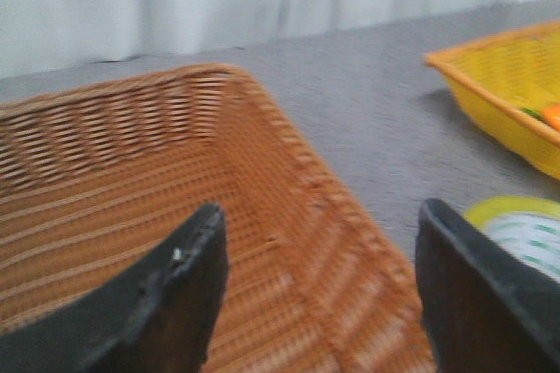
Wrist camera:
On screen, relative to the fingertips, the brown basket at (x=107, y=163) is higher.
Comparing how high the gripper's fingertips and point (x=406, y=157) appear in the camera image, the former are lower.
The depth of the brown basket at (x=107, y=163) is 39.0 centimeters.
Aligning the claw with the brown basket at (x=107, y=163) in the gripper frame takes 16.4 centimeters to the left and 9.7 centimeters down.
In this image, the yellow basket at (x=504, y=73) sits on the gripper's right.
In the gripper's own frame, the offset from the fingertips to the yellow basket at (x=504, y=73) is 19.0 centimeters to the right, 6.0 centimeters down and 38.5 centimeters forward.
